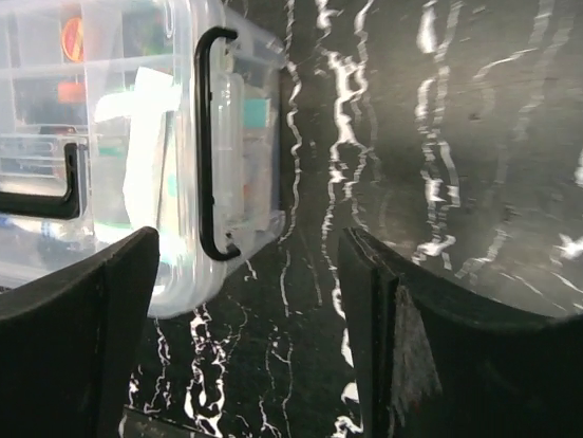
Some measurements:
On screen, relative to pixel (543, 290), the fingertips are higher.
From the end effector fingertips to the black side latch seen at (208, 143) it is 6 centimeters.
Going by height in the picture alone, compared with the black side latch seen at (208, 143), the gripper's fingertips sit lower.
